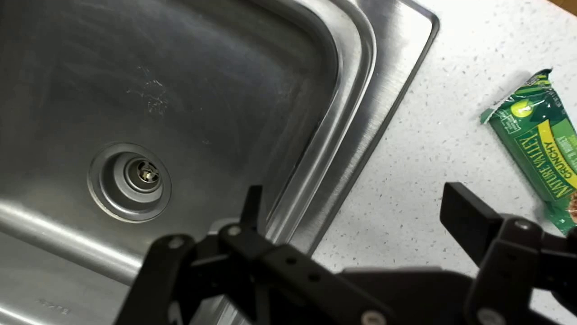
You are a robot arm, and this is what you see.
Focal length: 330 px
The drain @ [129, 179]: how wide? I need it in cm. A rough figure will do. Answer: The estimated width of the drain @ [129, 179] is 11 cm.
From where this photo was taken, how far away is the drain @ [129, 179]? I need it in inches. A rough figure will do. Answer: The camera is separated from the drain @ [129, 179] by 18 in.
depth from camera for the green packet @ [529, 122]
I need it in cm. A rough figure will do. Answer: In camera coordinates, the green packet @ [529, 122] has a depth of 24 cm.
